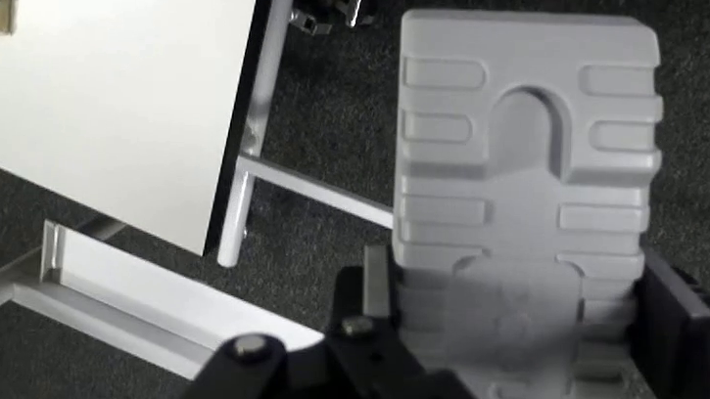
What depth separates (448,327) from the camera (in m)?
0.150

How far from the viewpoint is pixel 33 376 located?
1.798m

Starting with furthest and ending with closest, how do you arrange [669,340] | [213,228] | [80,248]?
[80,248] → [213,228] → [669,340]

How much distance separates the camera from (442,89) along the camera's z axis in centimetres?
14.2

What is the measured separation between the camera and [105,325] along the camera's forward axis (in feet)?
2.235

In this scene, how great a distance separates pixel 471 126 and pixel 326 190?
955 millimetres

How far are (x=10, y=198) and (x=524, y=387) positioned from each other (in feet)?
5.554

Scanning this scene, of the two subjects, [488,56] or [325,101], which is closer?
[488,56]

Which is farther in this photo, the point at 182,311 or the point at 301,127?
the point at 301,127

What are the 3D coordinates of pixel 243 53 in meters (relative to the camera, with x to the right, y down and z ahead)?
(-0.079, -0.104, 0.481)

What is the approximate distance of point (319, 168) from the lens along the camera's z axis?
132.3 cm

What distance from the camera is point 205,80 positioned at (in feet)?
1.637

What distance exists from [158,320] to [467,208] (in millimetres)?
595

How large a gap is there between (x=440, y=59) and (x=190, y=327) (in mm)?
585

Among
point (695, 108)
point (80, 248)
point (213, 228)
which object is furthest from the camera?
point (695, 108)

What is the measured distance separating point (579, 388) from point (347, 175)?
1164mm

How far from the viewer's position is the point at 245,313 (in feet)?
2.136

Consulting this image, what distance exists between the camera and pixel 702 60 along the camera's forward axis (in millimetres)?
1050

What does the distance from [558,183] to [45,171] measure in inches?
20.86

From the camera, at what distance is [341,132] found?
128.3cm

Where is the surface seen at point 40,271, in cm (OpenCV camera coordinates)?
(-32.4, 7.4, 70.3)

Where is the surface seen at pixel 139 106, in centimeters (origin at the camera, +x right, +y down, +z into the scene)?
(-16.6, -7.2, 52.4)
